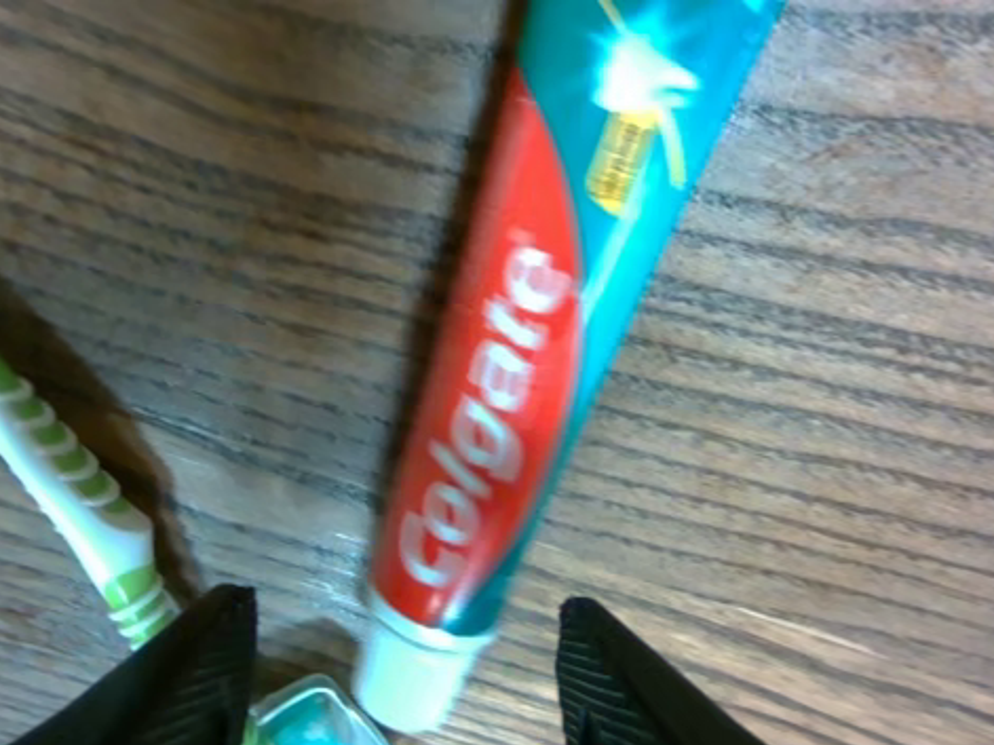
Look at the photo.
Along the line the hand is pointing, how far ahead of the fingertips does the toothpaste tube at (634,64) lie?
Something like 0.009 meters.

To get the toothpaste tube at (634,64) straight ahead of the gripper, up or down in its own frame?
Move up.

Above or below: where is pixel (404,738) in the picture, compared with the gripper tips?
Pixel (404,738) appears below the gripper tips in the picture.

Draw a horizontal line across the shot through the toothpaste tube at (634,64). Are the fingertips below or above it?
The fingertips appear below the toothpaste tube at (634,64) in the shot.

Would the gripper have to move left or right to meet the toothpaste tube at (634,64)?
Hmm, right.

